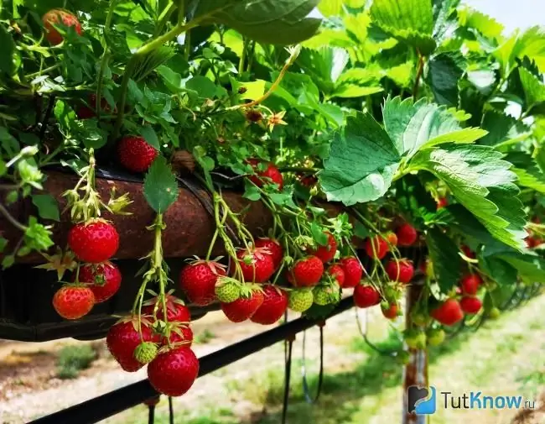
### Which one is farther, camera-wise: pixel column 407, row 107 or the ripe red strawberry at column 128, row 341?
Pixel column 407, row 107, it's more distant.

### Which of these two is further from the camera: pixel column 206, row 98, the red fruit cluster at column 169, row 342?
Pixel column 206, row 98 is farther.

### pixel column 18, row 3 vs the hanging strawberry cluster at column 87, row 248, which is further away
It's pixel column 18, row 3.

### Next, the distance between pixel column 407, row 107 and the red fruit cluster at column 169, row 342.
Roughly 320 mm in a straight line.

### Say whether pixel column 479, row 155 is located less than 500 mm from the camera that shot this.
no

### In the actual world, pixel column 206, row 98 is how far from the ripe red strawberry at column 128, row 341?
Close to 211 mm.

